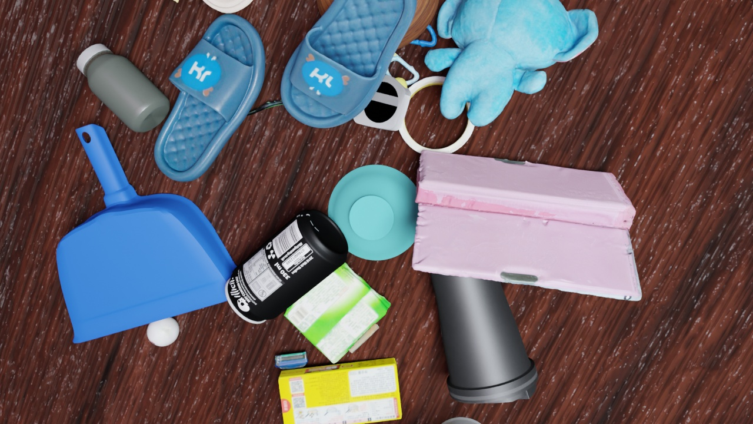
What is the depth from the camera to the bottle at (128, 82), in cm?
66.7
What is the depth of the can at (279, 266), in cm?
65.4
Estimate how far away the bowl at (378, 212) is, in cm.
65.9
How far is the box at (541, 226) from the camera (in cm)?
57.8
